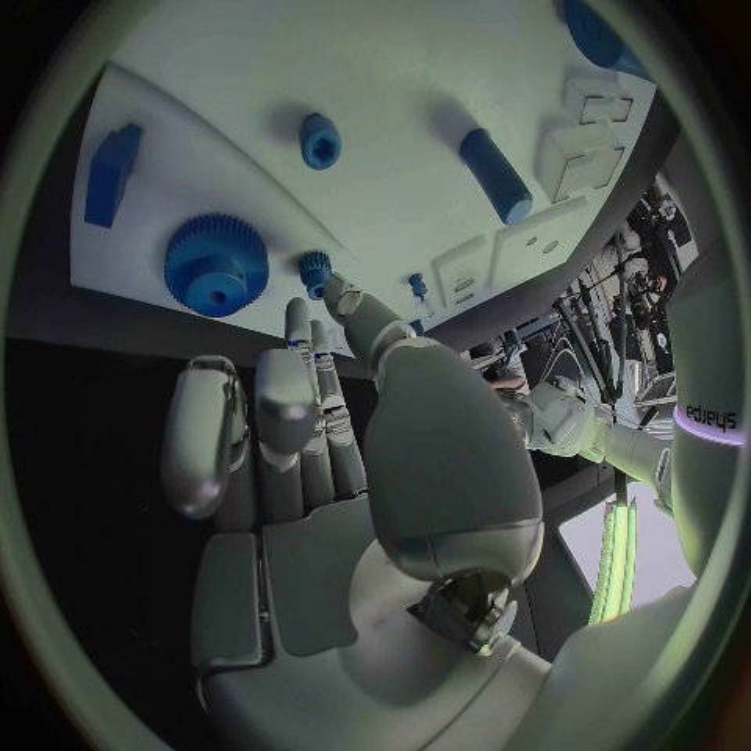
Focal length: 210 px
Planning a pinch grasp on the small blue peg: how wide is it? 0.020 m
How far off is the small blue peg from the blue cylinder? 0.106 m
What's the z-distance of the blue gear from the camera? 0.081 m
